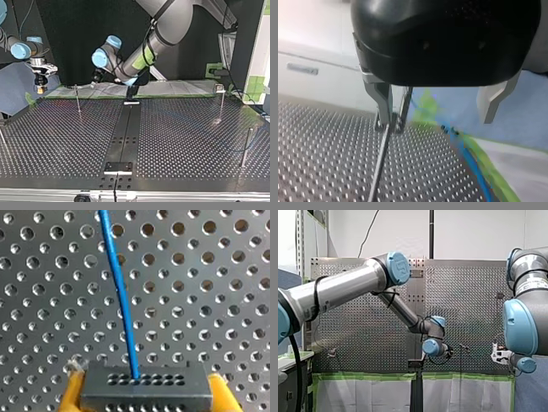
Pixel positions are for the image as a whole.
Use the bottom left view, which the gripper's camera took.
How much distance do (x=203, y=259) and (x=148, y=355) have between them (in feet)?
0.271

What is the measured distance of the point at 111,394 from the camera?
11.2 cm

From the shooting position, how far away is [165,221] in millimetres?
230

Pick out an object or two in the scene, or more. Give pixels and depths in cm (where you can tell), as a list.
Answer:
- blue cable [118,277]
- dark connector block [144,389]: 11.4 cm

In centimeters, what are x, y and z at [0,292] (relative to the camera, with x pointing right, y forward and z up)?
(-9.4, 26.0, 1.3)

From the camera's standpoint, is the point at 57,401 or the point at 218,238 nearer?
the point at 218,238

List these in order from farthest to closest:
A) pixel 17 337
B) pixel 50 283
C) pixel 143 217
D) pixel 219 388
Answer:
pixel 17 337 → pixel 50 283 → pixel 143 217 → pixel 219 388

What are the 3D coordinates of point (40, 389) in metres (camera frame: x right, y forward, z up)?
(-0.077, 0.294, -0.064)

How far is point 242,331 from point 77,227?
0.441 ft

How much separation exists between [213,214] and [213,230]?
11mm

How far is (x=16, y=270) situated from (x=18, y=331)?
48 millimetres

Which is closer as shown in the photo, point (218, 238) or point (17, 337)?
point (218, 238)

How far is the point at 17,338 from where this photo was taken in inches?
10.84

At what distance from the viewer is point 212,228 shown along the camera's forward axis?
23.3cm

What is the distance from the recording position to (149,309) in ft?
0.854

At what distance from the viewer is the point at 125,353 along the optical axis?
274 millimetres

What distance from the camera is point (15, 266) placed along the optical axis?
0.821 ft

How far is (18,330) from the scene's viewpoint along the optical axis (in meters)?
0.272
